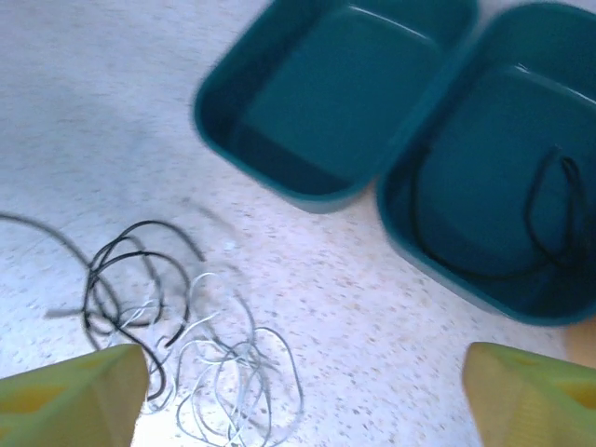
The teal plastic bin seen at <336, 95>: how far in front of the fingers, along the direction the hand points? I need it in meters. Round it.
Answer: 0.31 m from the fingertips.
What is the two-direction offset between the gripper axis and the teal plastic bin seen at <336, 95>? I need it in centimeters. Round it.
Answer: The gripper should go 3 cm right and 3 cm up.
